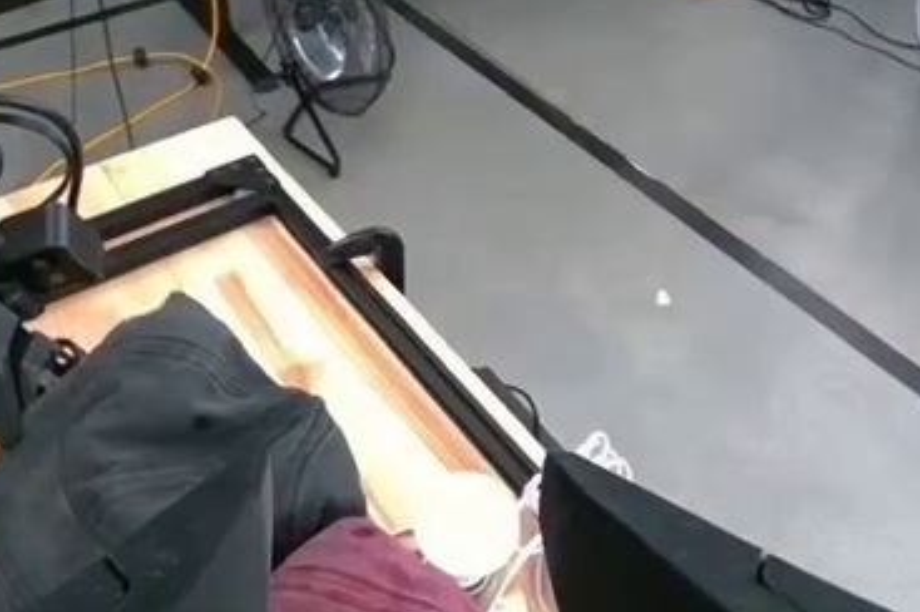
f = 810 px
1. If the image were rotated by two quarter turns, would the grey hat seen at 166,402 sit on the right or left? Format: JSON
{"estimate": "right"}
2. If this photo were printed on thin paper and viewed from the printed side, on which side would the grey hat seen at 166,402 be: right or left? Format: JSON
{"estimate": "left"}
